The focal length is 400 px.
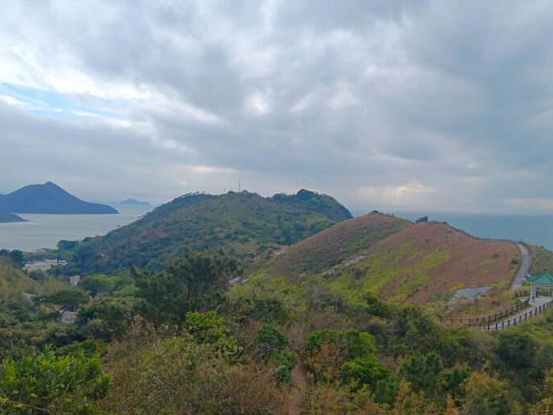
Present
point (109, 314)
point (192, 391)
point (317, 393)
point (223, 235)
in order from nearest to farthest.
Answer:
point (192, 391) < point (317, 393) < point (109, 314) < point (223, 235)

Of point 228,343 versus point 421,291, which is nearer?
point 228,343

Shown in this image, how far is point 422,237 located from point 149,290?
37490 mm

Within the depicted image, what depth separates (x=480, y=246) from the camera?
3742cm

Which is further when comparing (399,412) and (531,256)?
(531,256)

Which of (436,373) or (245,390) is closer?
(245,390)

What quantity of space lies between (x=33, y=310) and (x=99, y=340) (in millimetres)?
23654

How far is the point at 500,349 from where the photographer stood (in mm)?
15399

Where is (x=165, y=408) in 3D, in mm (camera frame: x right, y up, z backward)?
(-1399, -2541, -4934)

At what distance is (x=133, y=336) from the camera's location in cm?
892

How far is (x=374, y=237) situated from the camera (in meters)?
52.9

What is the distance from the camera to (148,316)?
13.9 m

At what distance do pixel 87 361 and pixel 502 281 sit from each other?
29.4m

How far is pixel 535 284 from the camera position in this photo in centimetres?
2368

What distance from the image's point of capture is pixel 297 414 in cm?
773

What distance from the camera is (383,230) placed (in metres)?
55.0

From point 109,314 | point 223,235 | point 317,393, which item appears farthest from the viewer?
point 223,235

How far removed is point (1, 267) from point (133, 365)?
52798 mm

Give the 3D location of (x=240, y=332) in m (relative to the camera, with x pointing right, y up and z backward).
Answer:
(-1.07, -3.72, -11.68)

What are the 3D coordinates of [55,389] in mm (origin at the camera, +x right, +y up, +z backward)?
(-1972, -1628, -3480)

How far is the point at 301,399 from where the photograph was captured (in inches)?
316

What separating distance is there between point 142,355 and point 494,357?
13912mm

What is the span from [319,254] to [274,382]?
43.2 m
